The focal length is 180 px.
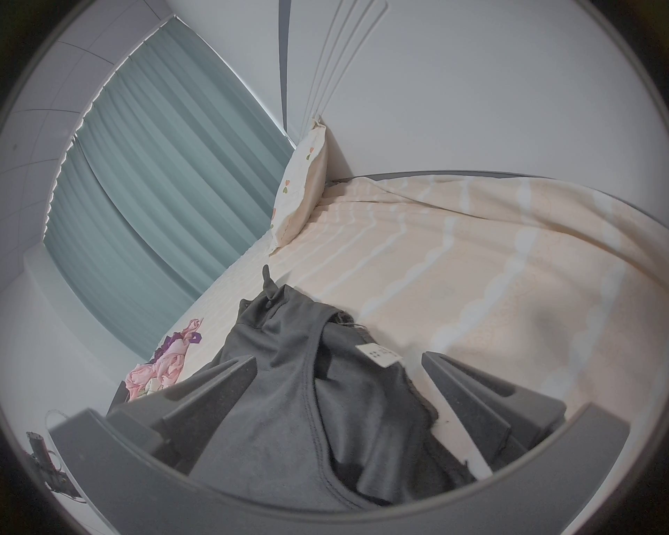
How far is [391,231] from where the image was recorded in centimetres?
25.9

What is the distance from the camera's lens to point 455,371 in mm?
64

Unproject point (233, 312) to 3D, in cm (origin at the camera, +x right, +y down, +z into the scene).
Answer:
(-25.6, 11.3, 42.0)

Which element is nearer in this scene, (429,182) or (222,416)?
(222,416)

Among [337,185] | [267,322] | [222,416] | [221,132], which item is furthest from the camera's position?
[221,132]

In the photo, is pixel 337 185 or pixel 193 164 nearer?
pixel 337 185

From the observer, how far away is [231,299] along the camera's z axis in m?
0.523

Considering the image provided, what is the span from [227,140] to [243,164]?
9.53 inches

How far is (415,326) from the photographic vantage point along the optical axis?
13.6cm

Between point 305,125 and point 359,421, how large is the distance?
2.619 feet

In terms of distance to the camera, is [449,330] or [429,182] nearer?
[449,330]

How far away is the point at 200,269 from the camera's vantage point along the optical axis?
1.456m

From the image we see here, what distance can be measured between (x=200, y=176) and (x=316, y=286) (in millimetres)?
1571

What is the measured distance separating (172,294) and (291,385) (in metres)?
2.037

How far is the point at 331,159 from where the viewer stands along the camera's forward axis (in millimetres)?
600

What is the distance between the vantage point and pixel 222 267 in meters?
1.510

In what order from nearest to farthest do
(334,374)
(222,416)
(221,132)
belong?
(222,416) < (334,374) < (221,132)

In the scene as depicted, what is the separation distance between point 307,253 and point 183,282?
5.767ft

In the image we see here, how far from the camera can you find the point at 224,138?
43.18 inches

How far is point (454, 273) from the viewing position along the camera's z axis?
148mm

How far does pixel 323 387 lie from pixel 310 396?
0.015m

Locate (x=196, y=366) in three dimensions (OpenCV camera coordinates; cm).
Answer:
(-33.3, 23.9, 33.7)

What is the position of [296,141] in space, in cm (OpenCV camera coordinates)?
(-21.1, -70.3, 87.1)
